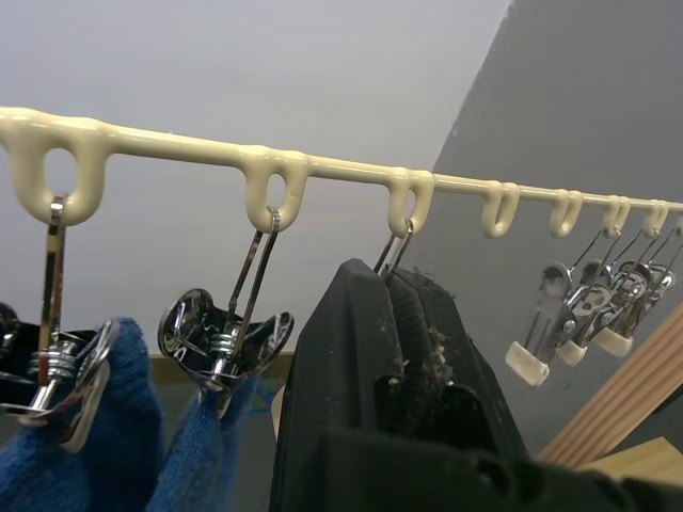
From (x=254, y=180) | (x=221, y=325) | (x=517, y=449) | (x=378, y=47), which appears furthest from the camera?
(x=378, y=47)

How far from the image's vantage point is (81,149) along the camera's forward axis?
0.094m

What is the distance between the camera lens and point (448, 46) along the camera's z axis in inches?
30.28

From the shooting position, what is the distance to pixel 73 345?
124 millimetres

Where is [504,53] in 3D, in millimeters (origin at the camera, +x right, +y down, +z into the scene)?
(300, -374, 777)

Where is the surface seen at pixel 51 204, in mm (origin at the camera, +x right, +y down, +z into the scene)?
(-68, -12, 97)

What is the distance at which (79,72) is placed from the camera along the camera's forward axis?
0.586m

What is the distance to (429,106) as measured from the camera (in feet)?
2.697

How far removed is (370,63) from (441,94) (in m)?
0.169

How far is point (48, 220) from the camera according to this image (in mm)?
97

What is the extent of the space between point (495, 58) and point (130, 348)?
0.852m

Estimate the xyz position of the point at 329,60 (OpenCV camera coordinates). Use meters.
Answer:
(-0.023, -0.326, 0.702)

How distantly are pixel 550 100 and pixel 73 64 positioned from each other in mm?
734

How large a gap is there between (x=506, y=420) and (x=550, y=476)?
14 millimetres

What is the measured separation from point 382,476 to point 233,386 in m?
0.108

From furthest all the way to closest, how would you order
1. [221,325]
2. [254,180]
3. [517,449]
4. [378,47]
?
[378,47], [221,325], [254,180], [517,449]

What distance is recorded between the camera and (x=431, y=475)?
47mm

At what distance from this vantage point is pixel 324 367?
63mm

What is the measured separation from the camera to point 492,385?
0.228 ft

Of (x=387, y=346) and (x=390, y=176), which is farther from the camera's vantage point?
(x=390, y=176)

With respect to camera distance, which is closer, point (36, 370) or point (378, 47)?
point (36, 370)

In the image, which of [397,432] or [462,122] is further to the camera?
[462,122]
